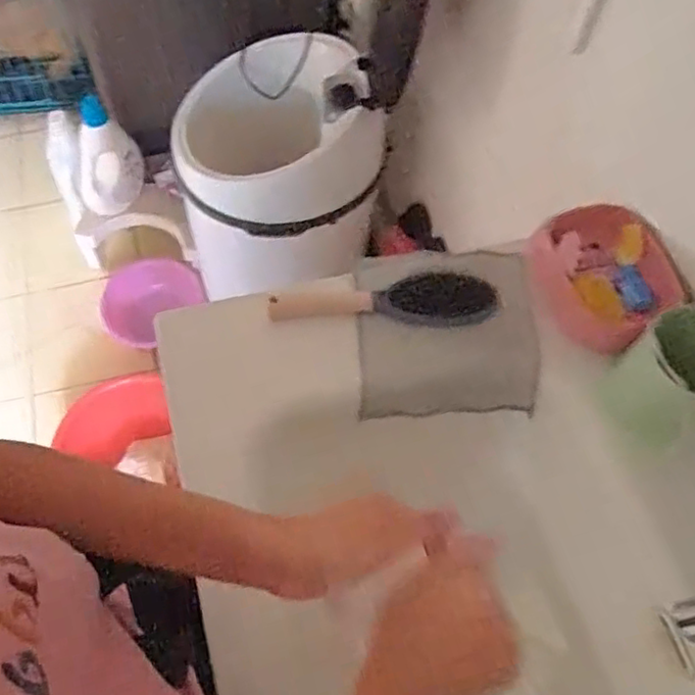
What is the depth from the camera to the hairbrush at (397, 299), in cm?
67.2
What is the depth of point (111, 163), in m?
1.50
